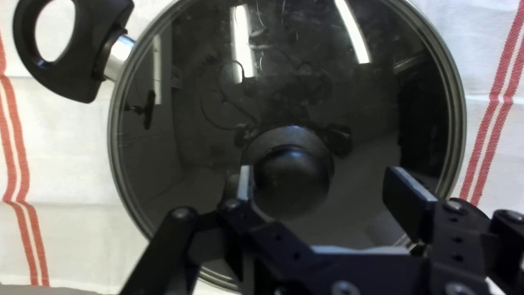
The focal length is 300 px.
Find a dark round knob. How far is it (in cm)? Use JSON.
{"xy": [292, 174], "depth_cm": 16.7}
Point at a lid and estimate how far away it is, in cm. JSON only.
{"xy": [330, 71], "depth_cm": 20.3}
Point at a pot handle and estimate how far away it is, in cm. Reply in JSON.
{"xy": [70, 76], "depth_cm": 21.8}
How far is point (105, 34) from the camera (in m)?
0.217
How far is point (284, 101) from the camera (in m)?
0.207
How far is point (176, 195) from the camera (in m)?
0.227
